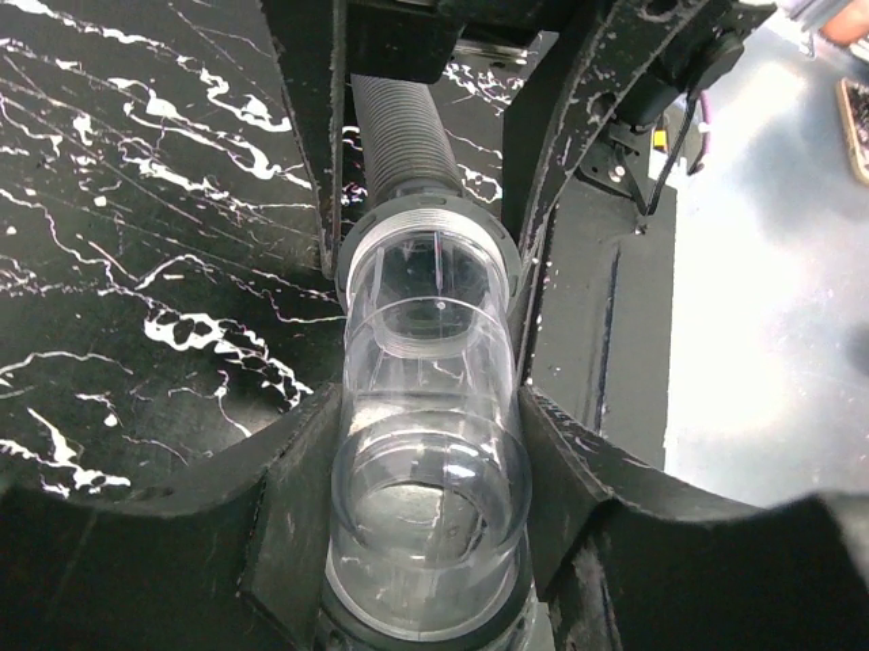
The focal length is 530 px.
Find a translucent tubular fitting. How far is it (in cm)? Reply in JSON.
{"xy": [429, 471], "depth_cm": 11.3}
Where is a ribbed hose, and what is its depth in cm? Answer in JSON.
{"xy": [405, 145], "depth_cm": 18.9}
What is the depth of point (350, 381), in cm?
13.7
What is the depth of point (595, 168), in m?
0.459
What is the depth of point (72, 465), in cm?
27.4
